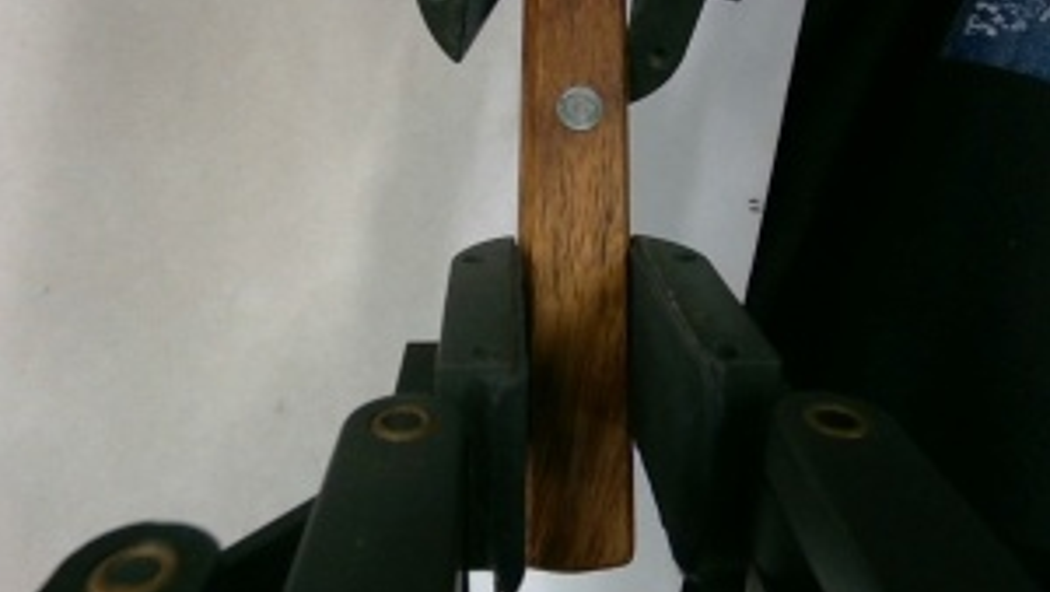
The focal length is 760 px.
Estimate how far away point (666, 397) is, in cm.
7.6
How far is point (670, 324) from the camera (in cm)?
7.6
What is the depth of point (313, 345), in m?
0.158
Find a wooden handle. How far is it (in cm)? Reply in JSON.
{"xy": [575, 162], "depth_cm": 8.6}
